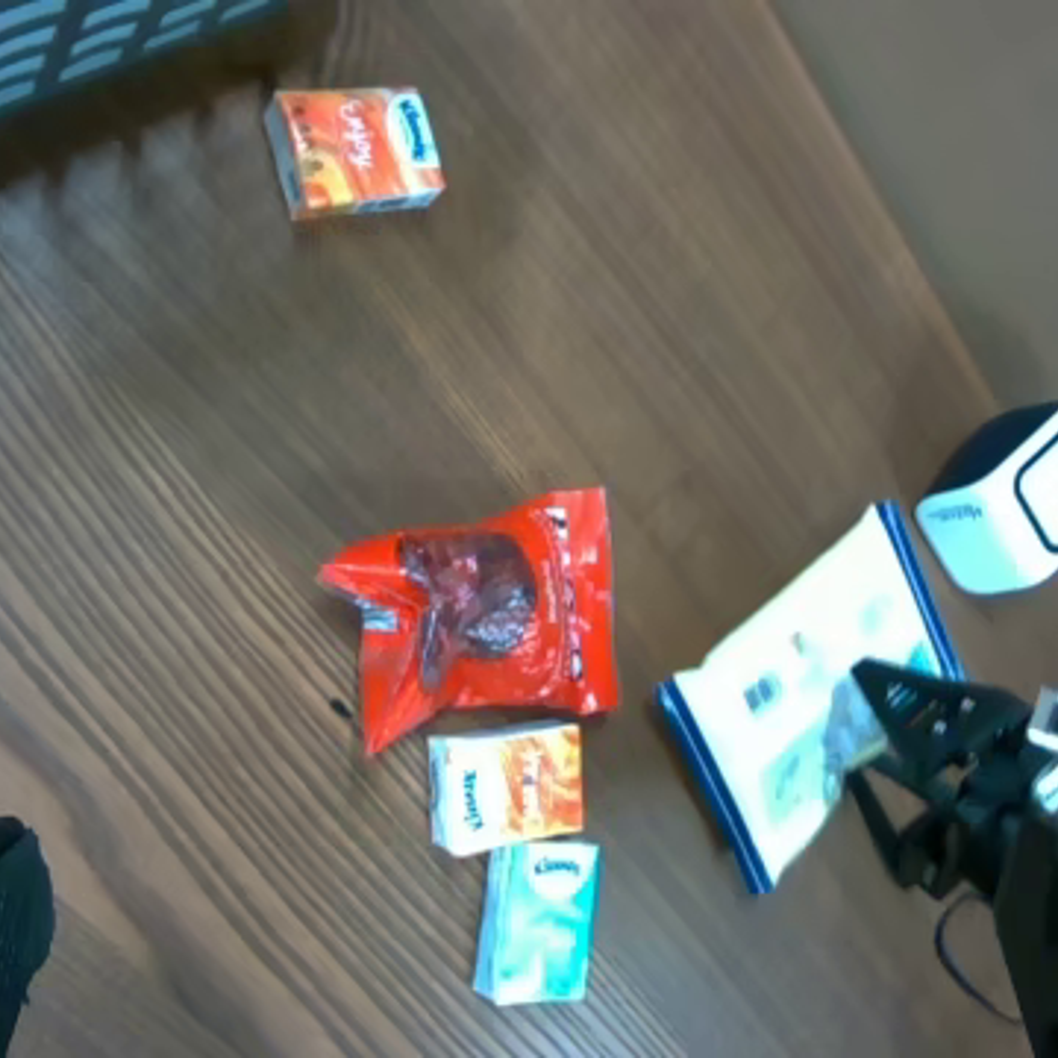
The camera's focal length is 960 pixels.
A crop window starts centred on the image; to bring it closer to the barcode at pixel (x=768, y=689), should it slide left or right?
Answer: right
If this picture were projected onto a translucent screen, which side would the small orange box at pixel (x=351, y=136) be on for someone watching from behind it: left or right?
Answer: right
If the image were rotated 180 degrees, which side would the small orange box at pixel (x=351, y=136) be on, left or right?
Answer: right
